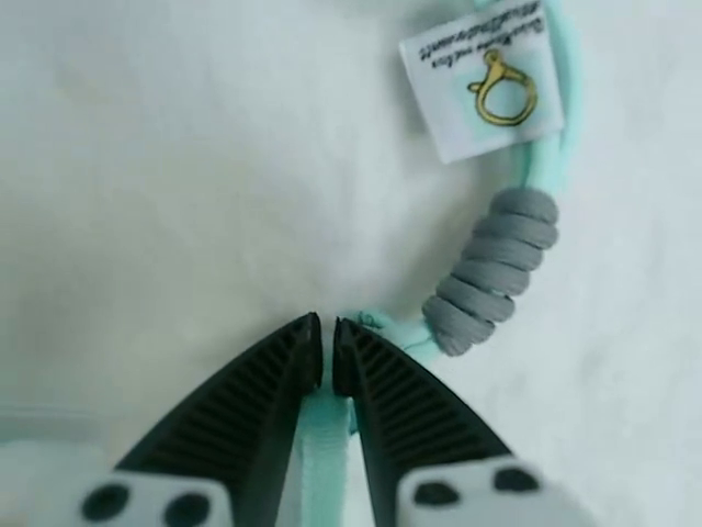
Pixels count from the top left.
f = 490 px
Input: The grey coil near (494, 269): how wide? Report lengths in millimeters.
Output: 17
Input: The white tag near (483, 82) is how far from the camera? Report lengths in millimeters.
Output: 116
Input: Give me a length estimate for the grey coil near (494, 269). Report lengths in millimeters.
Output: 45
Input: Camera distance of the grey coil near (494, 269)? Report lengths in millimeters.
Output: 118
